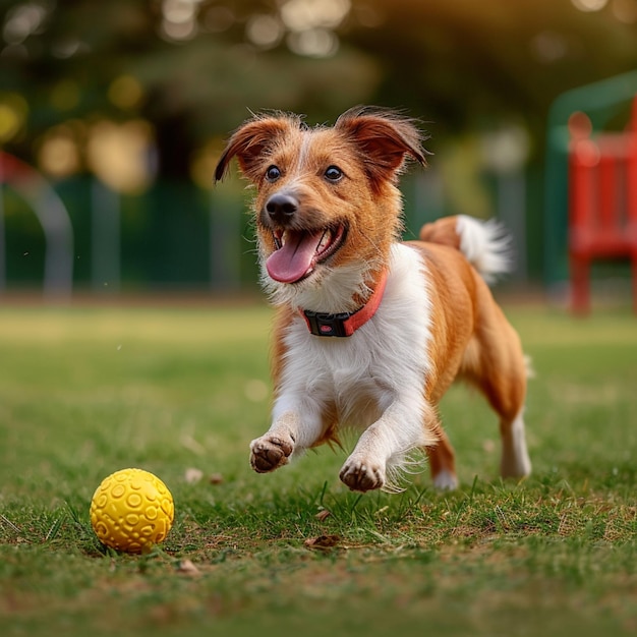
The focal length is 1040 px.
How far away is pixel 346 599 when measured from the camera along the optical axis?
288 cm

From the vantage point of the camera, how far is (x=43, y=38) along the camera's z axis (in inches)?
1136

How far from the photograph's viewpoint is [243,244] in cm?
2730

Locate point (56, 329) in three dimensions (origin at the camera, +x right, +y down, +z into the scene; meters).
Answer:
(-3.99, 0.16, 15.89)

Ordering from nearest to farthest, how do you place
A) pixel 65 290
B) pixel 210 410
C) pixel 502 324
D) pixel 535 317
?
pixel 502 324 < pixel 210 410 < pixel 535 317 < pixel 65 290

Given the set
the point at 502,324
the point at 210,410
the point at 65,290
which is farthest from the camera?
the point at 65,290

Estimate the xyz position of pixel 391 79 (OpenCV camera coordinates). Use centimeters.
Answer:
(205, -672, 2941)

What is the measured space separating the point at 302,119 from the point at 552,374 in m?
5.34

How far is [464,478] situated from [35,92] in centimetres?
2644

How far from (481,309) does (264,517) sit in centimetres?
177

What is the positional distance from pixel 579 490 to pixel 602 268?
2208 centimetres

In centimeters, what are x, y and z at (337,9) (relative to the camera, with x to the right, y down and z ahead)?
(53, -867, 2930)

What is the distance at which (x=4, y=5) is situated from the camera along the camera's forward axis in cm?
2839

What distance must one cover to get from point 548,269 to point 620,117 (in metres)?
12.1

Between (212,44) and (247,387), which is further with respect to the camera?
(212,44)

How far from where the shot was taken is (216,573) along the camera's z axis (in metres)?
3.32

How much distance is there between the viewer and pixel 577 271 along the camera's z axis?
17484 mm

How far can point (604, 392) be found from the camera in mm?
8383

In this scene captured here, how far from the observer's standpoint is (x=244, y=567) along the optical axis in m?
3.37

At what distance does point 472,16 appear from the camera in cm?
2875

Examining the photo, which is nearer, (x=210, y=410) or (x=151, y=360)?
(x=210, y=410)

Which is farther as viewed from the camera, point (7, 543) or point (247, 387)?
point (247, 387)

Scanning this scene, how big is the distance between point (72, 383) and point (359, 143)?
18.7ft
